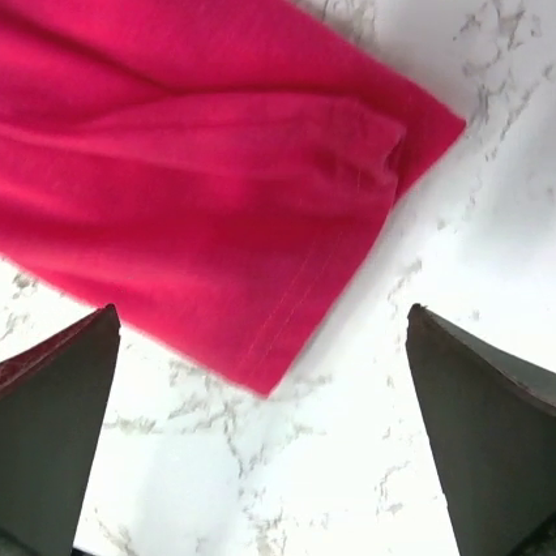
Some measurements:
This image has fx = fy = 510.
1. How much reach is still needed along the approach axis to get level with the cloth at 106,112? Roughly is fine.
6 centimeters
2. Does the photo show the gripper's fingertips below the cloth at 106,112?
yes
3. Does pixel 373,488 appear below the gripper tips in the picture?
yes
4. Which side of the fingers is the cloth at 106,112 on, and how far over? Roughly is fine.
left: 5 centimeters
